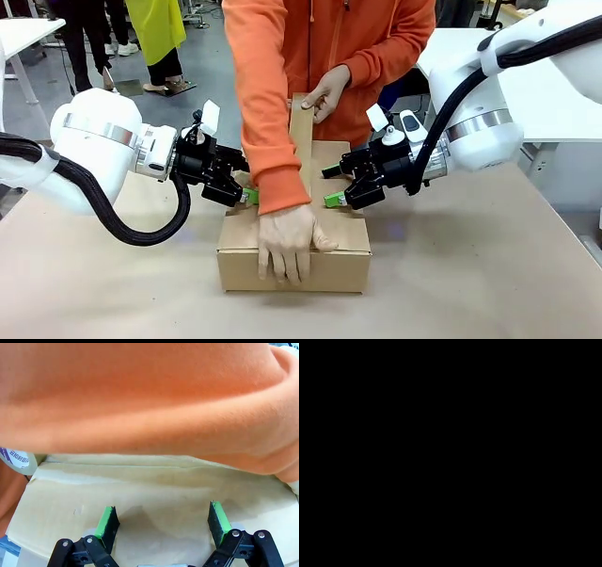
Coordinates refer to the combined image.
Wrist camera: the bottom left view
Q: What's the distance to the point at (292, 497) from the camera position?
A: Roughly 0.136 m.
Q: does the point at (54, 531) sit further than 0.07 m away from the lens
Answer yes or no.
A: Yes.
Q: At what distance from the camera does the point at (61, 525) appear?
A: Roughly 0.142 m.
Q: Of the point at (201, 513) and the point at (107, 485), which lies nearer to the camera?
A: The point at (201, 513).
